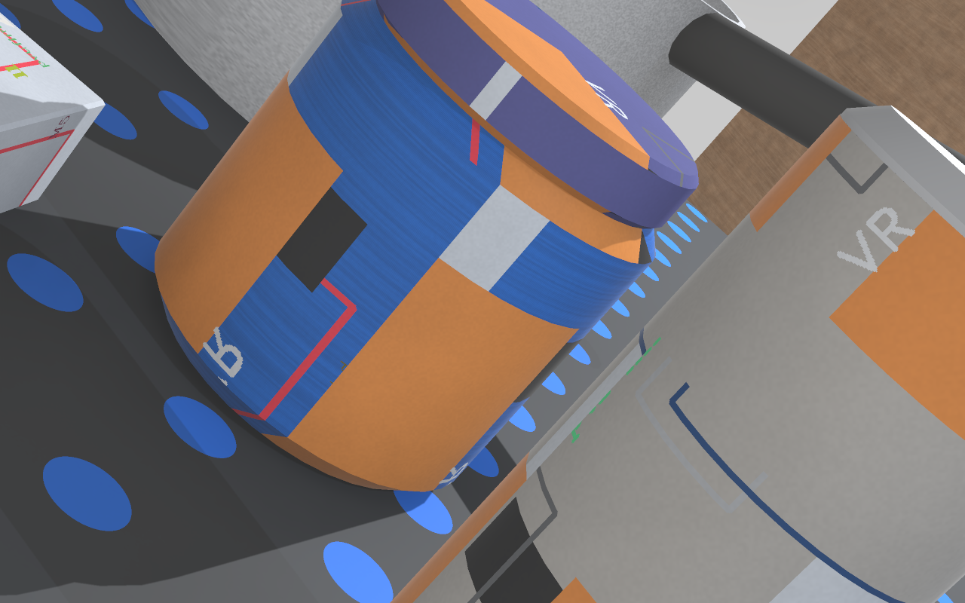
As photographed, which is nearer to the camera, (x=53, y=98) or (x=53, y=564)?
(x=53, y=564)

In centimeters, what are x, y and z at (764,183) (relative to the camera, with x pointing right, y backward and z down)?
(107.9, -539.1, -45.1)

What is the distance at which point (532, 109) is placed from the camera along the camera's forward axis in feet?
0.871

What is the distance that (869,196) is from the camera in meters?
0.166

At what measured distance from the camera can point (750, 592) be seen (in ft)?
0.562

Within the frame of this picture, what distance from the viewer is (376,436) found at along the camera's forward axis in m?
0.290

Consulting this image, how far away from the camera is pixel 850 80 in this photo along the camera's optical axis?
5.273 m

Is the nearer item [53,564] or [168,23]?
[53,564]

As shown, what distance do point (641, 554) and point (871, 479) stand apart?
29 millimetres

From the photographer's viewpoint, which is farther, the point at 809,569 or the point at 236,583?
the point at 236,583

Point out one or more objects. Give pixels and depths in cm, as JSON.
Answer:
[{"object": "jar", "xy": [417, 234], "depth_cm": 27.2}]

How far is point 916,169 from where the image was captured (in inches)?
6.45

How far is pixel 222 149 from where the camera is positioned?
0.406 metres

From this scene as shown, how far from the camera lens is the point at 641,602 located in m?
0.175

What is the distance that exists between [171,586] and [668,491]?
0.328ft

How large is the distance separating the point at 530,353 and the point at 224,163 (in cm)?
7.8

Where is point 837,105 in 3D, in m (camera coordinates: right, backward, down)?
(0.107, -0.423, -0.059)

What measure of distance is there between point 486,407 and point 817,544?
136mm
